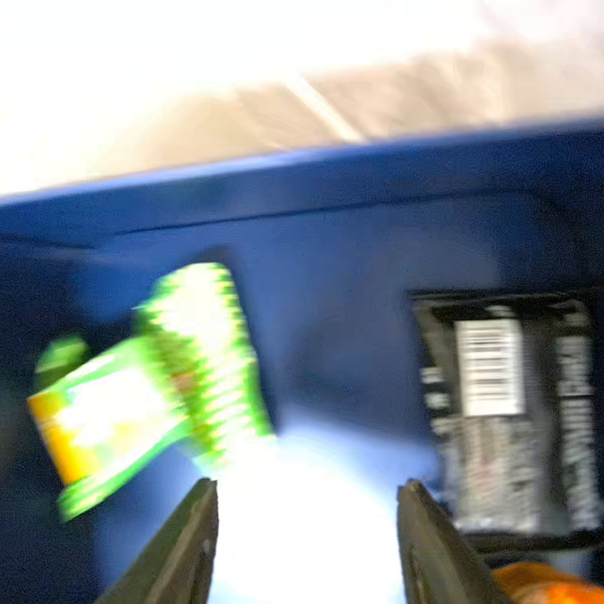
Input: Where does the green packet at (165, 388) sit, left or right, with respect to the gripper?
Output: Left, I think.
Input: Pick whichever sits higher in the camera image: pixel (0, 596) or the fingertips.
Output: In the camera image, the fingertips appear higher than pixel (0, 596).
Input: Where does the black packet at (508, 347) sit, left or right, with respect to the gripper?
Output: Right, I think.
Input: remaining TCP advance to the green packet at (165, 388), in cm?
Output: It's 2.8 centimetres.
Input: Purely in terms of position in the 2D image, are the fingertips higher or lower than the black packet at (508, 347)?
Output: The fingertips are lower in the 2D image.
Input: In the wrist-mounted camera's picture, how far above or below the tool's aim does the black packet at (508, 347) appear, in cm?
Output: Offset is 3.0 centimetres up.
